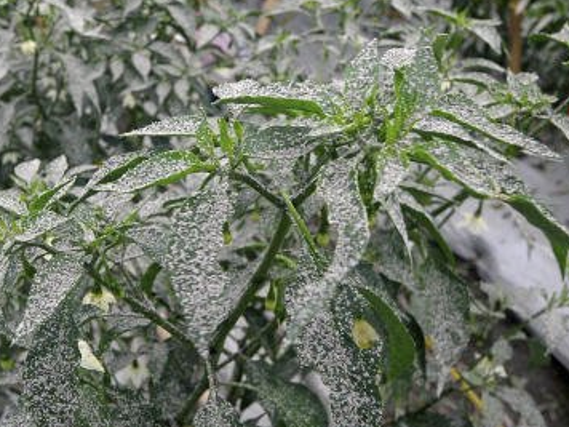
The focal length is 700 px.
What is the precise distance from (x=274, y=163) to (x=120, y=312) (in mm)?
264

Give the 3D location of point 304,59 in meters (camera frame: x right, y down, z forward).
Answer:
(0.05, -0.47, 2.16)

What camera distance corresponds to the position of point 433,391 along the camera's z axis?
1.10 m

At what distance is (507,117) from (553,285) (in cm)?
149

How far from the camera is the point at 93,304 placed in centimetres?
68

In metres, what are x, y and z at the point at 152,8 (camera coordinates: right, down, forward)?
(-0.23, -0.35, 1.16)

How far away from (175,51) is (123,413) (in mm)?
710

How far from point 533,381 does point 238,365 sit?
1.34 meters

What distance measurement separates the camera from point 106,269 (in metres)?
0.68

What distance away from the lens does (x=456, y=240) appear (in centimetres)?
226

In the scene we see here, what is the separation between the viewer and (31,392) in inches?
22.5

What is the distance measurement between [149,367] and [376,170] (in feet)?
1.43

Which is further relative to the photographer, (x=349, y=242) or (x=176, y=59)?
(x=176, y=59)

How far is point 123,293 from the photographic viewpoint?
0.70m

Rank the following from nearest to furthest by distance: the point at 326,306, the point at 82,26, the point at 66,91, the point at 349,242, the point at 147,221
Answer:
the point at 349,242
the point at 326,306
the point at 147,221
the point at 82,26
the point at 66,91

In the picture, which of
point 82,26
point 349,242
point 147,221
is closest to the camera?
point 349,242

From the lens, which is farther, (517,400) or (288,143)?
(517,400)

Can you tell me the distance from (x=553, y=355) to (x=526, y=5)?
0.97 m

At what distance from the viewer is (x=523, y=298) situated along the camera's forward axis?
116 centimetres

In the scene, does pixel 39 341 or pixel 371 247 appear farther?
pixel 371 247

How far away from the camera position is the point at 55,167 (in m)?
0.74

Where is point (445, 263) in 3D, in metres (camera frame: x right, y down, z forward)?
(0.16, 0.05, 0.75)

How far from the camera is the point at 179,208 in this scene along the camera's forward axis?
0.61 m
